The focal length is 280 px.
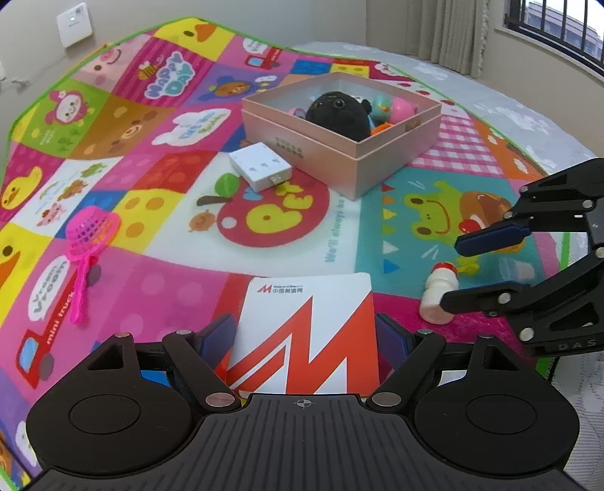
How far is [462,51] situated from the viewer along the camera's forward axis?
3.761ft

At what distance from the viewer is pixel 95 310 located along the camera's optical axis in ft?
0.670

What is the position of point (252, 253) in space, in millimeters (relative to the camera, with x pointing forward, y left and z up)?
(246, 45, -4)

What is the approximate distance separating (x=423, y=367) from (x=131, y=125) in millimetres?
661

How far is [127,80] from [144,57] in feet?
0.257

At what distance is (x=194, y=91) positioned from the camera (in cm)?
56.5

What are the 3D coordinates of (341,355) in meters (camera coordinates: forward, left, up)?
(0.130, -0.019, -0.052)

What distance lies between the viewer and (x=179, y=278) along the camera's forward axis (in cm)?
23.1

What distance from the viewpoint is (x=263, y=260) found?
0.788ft

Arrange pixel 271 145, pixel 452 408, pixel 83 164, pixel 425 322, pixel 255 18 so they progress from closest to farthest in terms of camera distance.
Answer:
pixel 452 408 → pixel 425 322 → pixel 271 145 → pixel 83 164 → pixel 255 18

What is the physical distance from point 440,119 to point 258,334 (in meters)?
0.366

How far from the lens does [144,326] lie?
0.655ft

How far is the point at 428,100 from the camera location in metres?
0.329

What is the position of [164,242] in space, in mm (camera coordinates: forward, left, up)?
(259, 139, 6)

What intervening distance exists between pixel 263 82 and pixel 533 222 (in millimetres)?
632

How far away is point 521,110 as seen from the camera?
0.522 metres

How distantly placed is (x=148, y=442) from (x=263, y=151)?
0.332 meters

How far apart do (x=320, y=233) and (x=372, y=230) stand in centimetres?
4.8

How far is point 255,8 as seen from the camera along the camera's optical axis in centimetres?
91.1

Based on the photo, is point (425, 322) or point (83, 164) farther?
point (83, 164)

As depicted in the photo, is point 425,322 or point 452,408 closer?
point 452,408

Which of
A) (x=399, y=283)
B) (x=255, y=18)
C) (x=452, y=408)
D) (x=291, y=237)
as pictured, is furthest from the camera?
(x=255, y=18)
